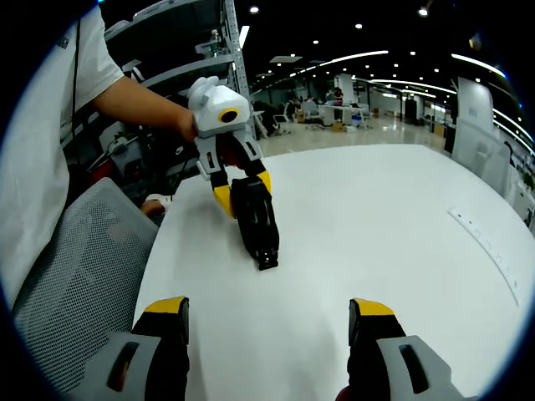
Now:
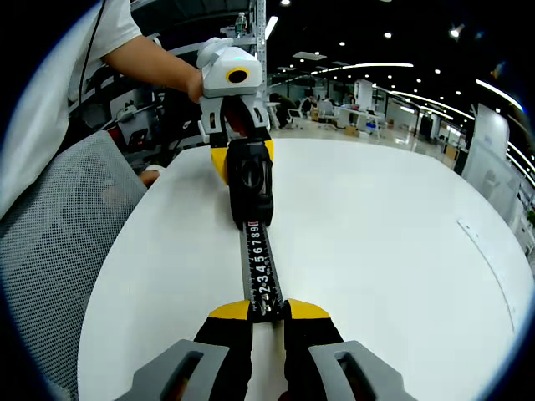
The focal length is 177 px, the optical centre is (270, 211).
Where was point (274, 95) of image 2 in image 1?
[258, 104]
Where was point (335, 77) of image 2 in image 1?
[314, 75]
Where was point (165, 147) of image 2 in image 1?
[162, 175]
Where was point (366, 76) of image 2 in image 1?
[344, 70]
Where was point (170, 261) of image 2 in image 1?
[198, 295]
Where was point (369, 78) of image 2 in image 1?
[348, 71]
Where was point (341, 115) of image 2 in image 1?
[326, 113]
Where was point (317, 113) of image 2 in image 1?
[302, 114]
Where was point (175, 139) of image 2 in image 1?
[169, 167]
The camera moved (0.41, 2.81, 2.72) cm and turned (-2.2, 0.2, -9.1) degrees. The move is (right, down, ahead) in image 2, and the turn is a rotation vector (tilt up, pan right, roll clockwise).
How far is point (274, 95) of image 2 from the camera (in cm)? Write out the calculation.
Match in image 1: (258, 104)
Lens distortion: too large to triangulate
Depth ~ 408.3 cm
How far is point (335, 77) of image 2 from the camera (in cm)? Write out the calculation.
Match in image 1: (314, 75)
Lens distortion: too large to triangulate
Depth ~ 432.7 cm
